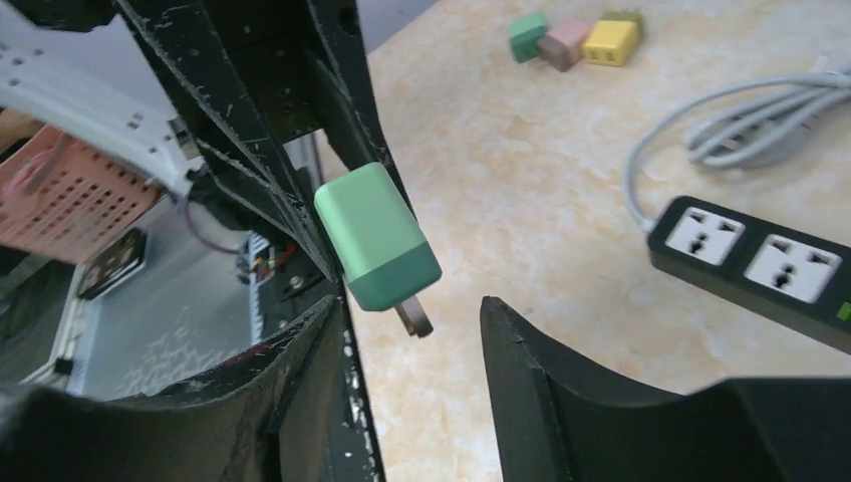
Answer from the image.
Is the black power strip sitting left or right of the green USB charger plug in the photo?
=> Right
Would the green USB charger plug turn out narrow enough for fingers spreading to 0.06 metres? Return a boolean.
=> True
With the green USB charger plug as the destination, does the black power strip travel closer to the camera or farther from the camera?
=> Closer
